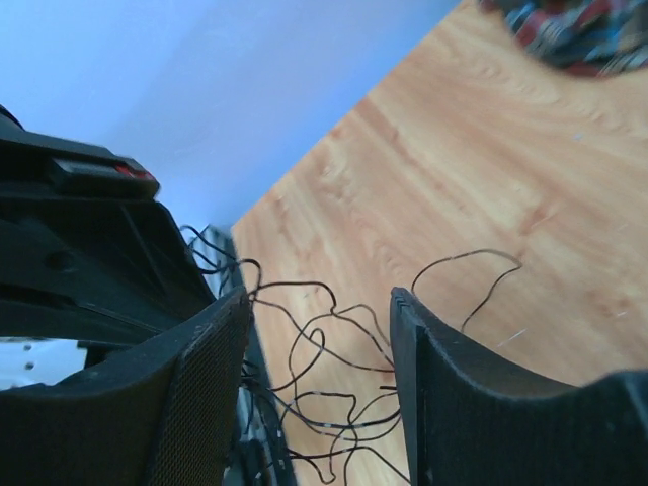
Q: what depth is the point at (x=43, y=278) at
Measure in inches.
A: approx. 5.8in
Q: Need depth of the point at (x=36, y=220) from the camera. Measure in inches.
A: approx. 5.9in
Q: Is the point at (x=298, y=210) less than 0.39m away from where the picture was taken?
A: no
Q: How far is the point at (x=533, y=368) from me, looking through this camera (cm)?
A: approx. 28.7cm
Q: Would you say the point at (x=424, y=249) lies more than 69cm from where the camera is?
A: no
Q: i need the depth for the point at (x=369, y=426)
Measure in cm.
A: approx. 34.5cm
